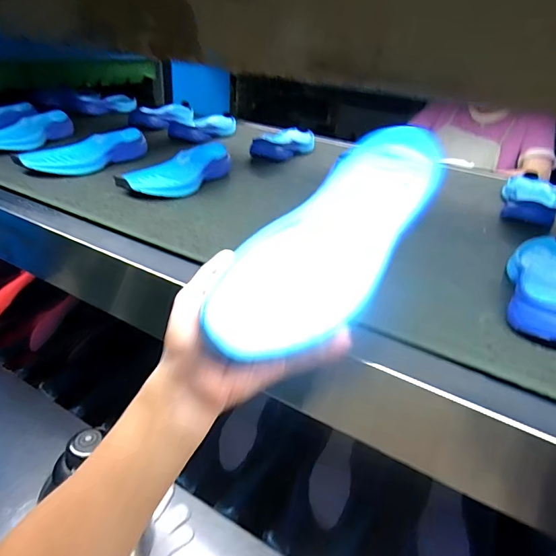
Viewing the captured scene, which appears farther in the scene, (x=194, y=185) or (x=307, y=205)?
(x=194, y=185)

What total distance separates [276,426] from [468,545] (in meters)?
0.354

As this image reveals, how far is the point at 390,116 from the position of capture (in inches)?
68.39

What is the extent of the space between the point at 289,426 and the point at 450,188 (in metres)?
0.544

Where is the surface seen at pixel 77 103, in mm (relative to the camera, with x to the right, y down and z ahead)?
(-526, -456, 1057)

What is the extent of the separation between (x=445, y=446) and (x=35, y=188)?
813mm

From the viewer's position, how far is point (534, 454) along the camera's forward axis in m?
0.650

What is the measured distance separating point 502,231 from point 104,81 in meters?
1.058

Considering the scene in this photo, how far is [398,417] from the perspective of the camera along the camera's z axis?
0.745 m

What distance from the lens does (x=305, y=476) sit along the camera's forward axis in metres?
0.717

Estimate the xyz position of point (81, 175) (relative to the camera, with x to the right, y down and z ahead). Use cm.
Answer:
(-33.8, -17.6, 69.2)

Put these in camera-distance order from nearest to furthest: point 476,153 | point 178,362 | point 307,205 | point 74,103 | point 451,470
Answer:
1. point 178,362
2. point 307,205
3. point 451,470
4. point 74,103
5. point 476,153

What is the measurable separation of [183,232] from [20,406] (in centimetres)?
55.5

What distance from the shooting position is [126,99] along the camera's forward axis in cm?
119.8

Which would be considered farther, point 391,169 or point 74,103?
point 74,103

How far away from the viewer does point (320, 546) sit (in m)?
0.643

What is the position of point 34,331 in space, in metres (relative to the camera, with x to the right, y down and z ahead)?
(-0.569, 0.125, 0.943)

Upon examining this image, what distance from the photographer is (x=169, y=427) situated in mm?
261

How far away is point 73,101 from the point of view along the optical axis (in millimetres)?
1053

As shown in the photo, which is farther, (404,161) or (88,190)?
(88,190)

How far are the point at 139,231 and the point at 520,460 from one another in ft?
2.276

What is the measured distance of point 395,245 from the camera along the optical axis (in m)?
0.309

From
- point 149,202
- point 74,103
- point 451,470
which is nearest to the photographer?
point 149,202
